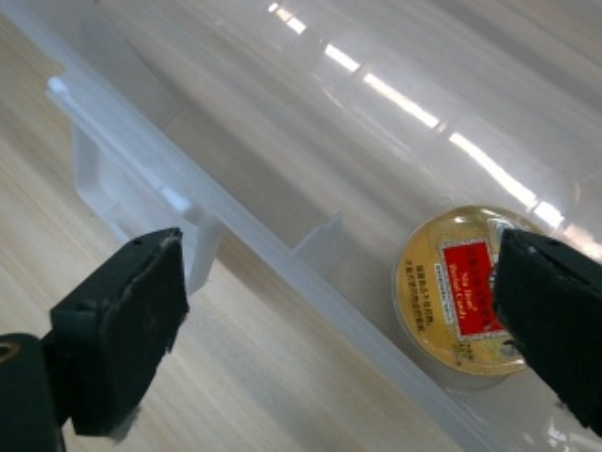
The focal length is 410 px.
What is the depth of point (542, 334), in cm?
8.0
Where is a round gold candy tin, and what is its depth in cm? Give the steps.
Location: (450, 255)
Endpoints: (453, 365), (473, 207)
Apparent span = sqrt((473 - 453)^2 + (365 - 207)^2) = 159 px
True span: about 6.5 cm
Distance = focal length * true span / apparent span = 410 * 6.5 / 159 = 16.8 cm
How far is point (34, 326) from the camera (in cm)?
21.3
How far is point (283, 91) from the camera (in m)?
0.223
